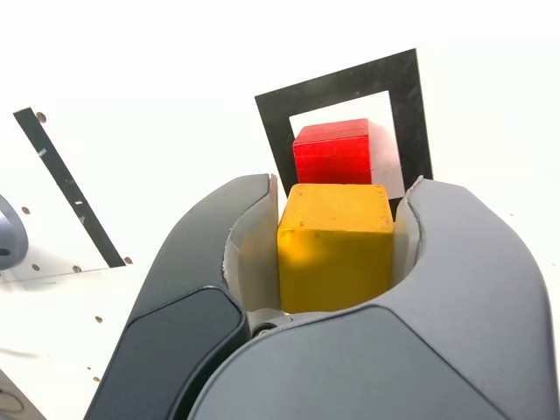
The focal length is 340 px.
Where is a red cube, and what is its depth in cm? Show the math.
Position in the image: (333, 150)
Opposite edges: (293, 151), (370, 151)
Size in the image = 370 - 293 = 77 px
Actual size ≈ 4.1 cm
Depth = focal length × actual size / size in the image = 340 × 4.1 / 77 = 18.1 cm
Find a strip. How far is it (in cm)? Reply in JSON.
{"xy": [66, 187], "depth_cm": 28.6}
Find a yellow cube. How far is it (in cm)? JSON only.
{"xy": [337, 249], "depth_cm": 11.3}
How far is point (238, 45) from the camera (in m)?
0.20
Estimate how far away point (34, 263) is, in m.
0.34
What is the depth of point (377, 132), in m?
0.21
